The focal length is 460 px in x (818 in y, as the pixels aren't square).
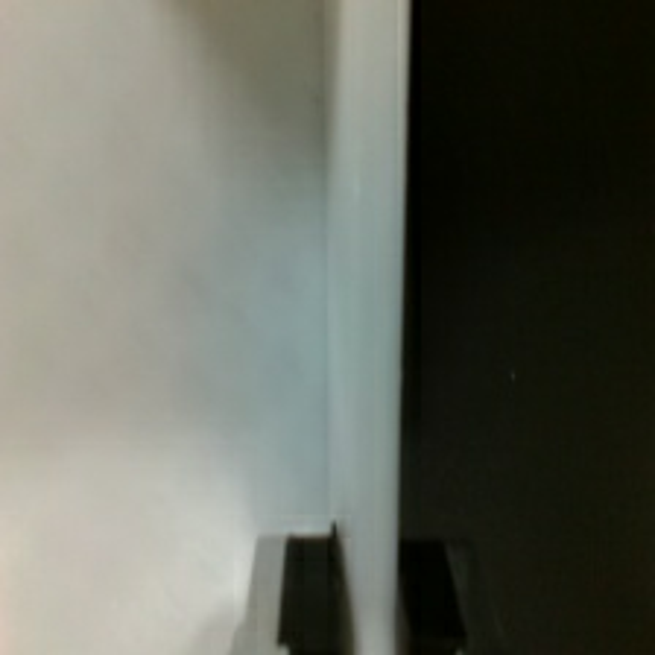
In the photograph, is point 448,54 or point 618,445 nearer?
point 448,54

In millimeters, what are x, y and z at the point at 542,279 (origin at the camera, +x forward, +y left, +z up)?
(99, -45, 5)

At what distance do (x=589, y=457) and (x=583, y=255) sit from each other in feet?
0.094

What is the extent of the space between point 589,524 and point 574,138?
5.4 centimetres

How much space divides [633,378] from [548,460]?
2.3 centimetres

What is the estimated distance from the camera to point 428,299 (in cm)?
9.9

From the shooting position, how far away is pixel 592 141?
0.096 meters

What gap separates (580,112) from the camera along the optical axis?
9.4cm

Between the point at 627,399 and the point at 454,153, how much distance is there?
0.056 m

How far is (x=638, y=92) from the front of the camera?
0.096m

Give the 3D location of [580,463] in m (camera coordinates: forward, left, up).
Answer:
(0.110, -0.059, -0.019)

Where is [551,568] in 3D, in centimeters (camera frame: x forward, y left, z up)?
(11.4, -5.4, -3.4)

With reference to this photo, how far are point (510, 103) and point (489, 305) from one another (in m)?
0.023

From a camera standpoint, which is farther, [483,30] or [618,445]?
[618,445]

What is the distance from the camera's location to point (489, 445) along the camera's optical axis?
0.343ft

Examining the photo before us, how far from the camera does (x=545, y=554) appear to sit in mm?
113

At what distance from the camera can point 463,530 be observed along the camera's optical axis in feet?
0.353

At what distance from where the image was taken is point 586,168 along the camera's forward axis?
0.316 ft

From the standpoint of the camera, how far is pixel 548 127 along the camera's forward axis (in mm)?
93
